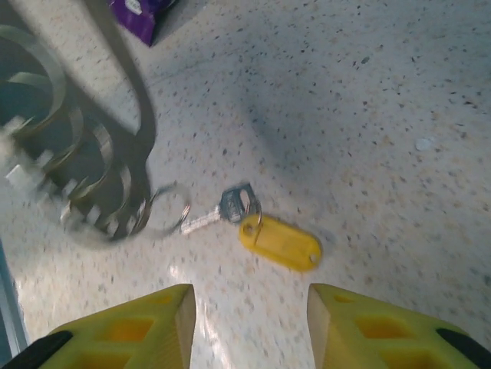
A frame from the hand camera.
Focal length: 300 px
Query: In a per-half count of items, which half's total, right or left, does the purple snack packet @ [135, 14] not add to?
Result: Right
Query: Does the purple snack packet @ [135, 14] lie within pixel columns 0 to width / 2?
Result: Yes
